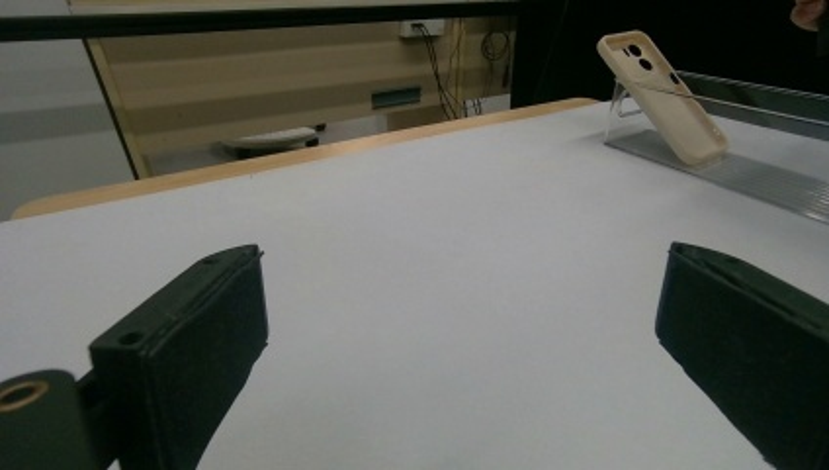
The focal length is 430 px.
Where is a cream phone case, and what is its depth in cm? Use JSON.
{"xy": [693, 134], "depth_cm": 44.4}
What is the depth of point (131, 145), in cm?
125.0
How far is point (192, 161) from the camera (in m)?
1.704
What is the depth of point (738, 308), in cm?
7.6
